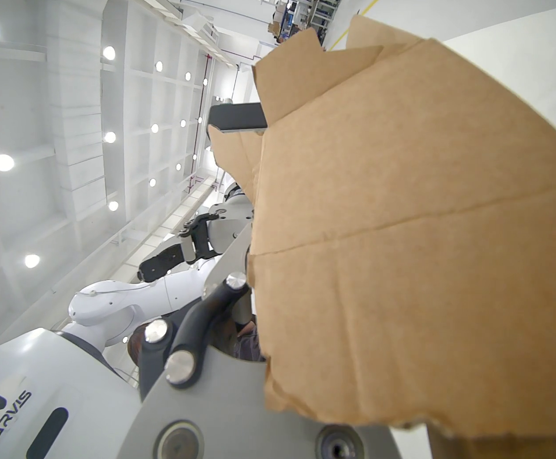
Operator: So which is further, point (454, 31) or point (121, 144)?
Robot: Point (121, 144).
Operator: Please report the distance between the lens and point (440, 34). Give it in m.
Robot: Approximately 1.05 metres.
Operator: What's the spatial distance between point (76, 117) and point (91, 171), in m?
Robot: Approximately 1.07 metres.
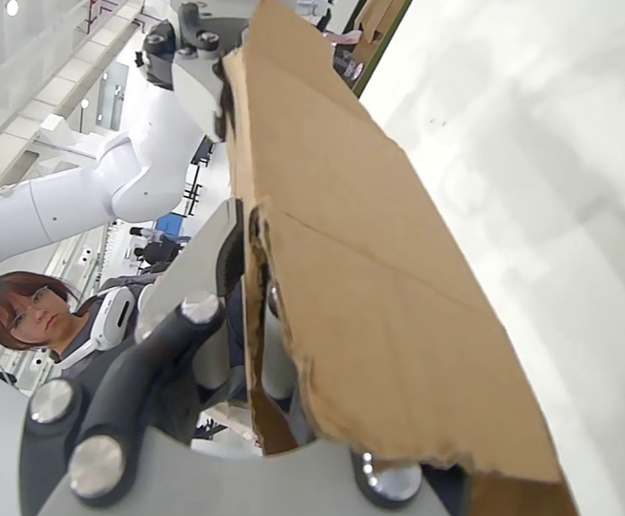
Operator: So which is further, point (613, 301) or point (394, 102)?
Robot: Point (394, 102).
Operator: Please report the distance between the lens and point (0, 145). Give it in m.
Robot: Approximately 4.47 metres.
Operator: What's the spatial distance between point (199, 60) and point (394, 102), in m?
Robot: Approximately 0.37 metres.
